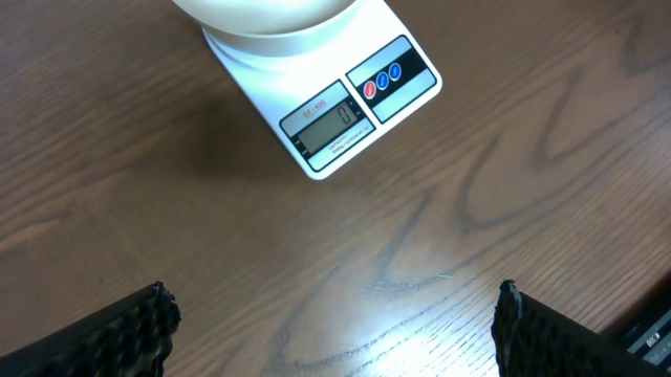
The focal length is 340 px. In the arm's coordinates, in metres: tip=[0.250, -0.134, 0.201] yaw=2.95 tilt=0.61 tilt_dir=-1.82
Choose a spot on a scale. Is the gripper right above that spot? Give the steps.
Scale: at (331, 94)
Where the gripper would land: (327, 263)
Offset right in the picture ≈ 0.002 m
Offset up in the picture ≈ 0.145 m
Picture right, in the arm's axes = (cos(yaw), sin(yaw)) = (cos(2.95), sin(2.95)) = (-0.982, 0.190)
Picture up, in the arm's axes = (-sin(yaw), cos(yaw)) = (-0.190, -0.982)
Move = offset right × picture right + offset up × picture up = 0.002 × (-0.982, 0.190) + 0.145 × (-0.190, -0.982) = (-0.030, -0.142) m
Target = tip + move = (0.250, -0.134) + (-0.030, -0.142) = (0.220, -0.276) m
Length of the move = √((-0.030)² + (-0.142)²) = 0.145 m
Lined up (within 0.02 m)? 0.145 ≥ 0.02, so no
